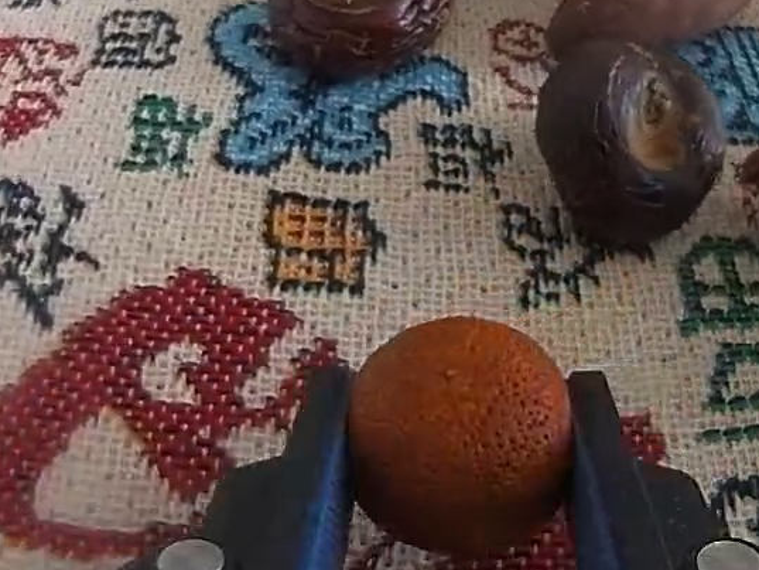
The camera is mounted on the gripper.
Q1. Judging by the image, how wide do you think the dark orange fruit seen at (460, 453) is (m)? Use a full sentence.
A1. To fit around the dark orange fruit seen at (460, 453), the fingers should spread 0.027 m.

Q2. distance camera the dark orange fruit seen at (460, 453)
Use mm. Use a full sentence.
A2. Seen from the camera, the dark orange fruit seen at (460, 453) lies at a depth of 99 mm.

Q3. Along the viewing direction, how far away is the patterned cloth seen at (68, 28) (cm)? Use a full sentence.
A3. The distance between the lens and the patterned cloth seen at (68, 28) is 20.0 cm.

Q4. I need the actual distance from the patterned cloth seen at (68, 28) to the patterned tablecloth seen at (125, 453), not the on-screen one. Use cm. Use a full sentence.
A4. In the real scene, the patterned cloth seen at (68, 28) and the patterned tablecloth seen at (125, 453) are separated by 11.5 cm, point to point.

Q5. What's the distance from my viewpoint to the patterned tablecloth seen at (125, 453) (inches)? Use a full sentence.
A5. In camera coordinates, the patterned tablecloth seen at (125, 453) has a depth of 5.1 in.

